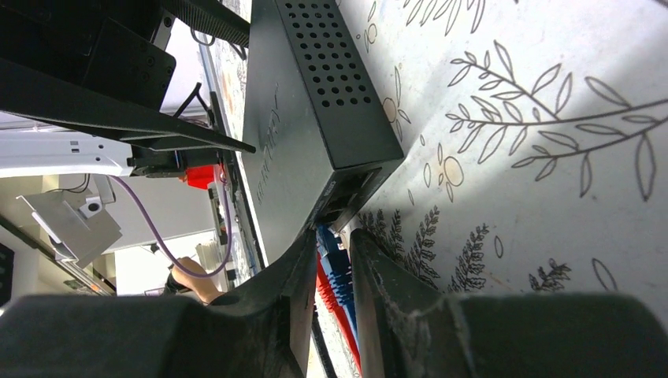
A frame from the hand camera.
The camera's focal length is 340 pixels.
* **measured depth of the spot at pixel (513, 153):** 7.2 centimeters.
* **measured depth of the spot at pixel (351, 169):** 10.3 centimeters.
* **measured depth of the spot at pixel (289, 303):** 7.3 centimeters.
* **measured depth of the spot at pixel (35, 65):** 16.6 centimeters.
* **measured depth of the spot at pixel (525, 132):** 6.9 centimeters.
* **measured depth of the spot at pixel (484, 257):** 8.5 centimeters.
